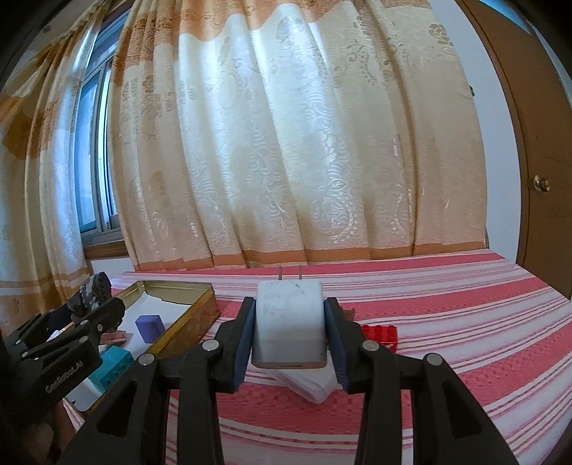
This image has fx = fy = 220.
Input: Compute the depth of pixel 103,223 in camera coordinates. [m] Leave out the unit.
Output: 0.742
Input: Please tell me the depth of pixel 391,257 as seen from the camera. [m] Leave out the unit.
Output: 0.491
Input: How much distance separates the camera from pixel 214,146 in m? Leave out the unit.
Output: 0.491
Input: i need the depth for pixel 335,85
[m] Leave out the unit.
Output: 0.397
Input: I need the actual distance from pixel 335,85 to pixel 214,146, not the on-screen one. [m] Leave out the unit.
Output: 0.330
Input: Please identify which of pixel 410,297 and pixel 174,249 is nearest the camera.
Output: pixel 410,297
